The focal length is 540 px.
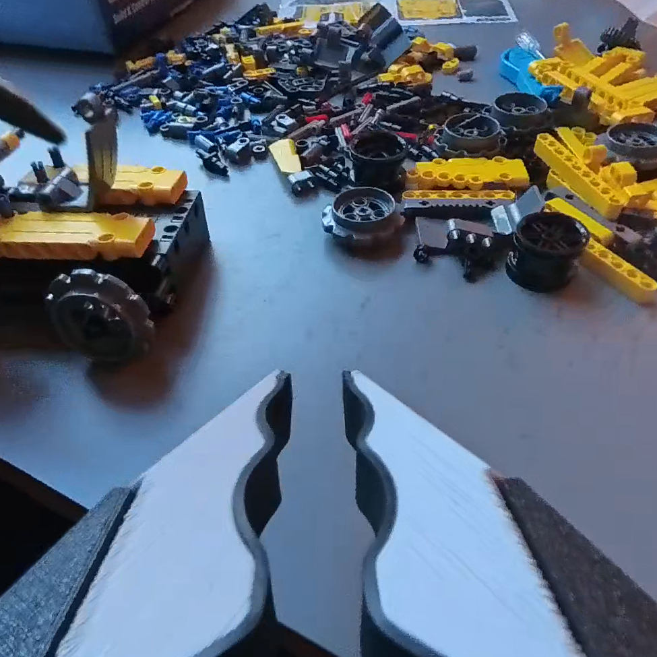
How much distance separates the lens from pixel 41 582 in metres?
0.071

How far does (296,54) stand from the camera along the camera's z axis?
42.8 centimetres

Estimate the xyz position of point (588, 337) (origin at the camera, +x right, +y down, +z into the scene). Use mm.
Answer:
(106, 7, 225)

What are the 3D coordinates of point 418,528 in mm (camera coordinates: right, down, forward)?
(14, 32, 82)

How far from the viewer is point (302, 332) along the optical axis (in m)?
0.232

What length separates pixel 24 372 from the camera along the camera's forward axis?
0.220 meters

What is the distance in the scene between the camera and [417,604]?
6.8cm

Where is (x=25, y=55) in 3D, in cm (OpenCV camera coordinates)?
(-23.3, -20.0, 46.7)

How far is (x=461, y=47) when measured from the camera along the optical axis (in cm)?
43.0

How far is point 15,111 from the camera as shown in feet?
0.872

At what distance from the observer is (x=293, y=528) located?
165 millimetres

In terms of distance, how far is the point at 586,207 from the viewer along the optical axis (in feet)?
0.916
